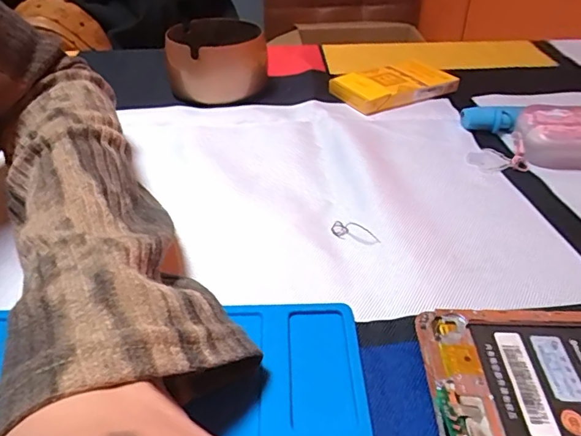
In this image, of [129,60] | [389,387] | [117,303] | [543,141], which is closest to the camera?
[117,303]

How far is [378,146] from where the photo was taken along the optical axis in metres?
0.356

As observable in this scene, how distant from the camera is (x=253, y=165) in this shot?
344mm

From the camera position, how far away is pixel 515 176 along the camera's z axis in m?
0.333

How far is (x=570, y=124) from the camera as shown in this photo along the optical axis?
1.093 ft

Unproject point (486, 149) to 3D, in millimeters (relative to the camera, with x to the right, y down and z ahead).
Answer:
(141, -49, 355)

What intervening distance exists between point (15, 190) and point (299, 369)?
0.174 m

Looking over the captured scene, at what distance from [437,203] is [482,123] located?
0.119 meters

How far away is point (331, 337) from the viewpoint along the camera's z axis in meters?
0.219

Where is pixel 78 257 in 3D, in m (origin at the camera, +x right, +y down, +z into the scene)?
(-0.079, 0.015, 0.183)

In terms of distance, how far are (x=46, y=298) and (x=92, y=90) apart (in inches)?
6.80

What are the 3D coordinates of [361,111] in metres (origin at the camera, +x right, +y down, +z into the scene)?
(0.060, -0.090, 0.416)

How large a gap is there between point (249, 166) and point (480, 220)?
6.05 inches

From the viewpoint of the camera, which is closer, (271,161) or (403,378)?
(403,378)

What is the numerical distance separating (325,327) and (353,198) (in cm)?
10.7

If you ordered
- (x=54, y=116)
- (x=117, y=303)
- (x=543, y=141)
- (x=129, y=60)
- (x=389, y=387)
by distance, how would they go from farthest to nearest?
(x=129, y=60) → (x=543, y=141) → (x=54, y=116) → (x=389, y=387) → (x=117, y=303)

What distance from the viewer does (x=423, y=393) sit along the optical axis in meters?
0.197

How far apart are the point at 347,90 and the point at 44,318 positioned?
1.047 feet

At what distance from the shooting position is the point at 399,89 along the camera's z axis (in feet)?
1.374

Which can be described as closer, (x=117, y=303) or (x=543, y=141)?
(x=117, y=303)

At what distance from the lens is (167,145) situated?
0.368m

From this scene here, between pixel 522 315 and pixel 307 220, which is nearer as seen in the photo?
pixel 522 315

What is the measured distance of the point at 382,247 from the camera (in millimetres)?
268
